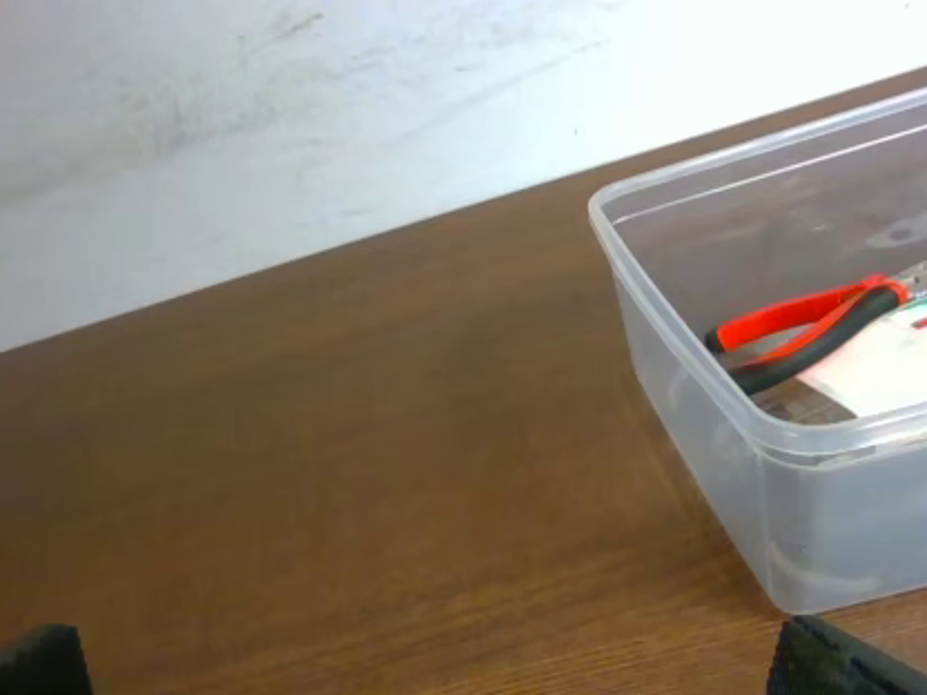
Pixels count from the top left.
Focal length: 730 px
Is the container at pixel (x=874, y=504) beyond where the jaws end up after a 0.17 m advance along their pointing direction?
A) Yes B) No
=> B)
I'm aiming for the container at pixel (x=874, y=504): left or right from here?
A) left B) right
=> B)
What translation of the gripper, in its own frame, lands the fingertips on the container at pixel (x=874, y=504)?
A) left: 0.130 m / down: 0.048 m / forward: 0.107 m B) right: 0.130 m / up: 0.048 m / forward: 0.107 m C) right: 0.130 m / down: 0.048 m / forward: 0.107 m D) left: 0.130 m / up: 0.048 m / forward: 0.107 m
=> C)
